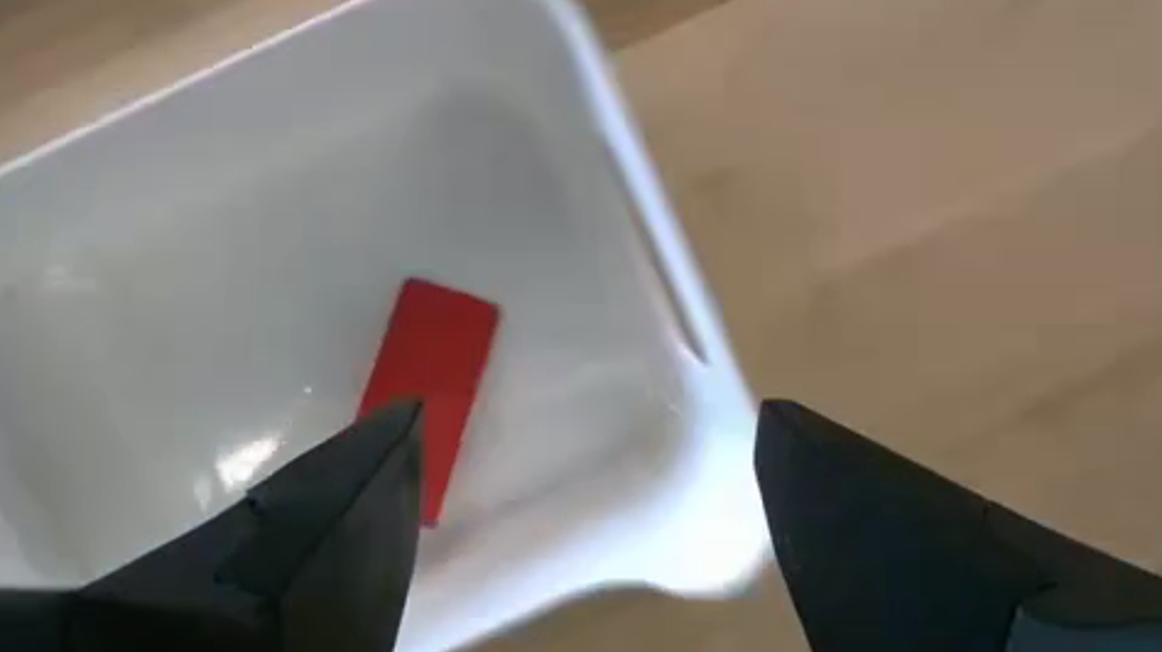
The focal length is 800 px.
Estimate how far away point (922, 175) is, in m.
0.242
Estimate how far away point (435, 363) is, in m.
0.229
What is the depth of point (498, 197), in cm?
23.3
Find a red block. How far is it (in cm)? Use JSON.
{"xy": [432, 359], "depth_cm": 22.9}
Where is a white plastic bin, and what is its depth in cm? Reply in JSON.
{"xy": [45, 363], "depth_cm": 22.7}
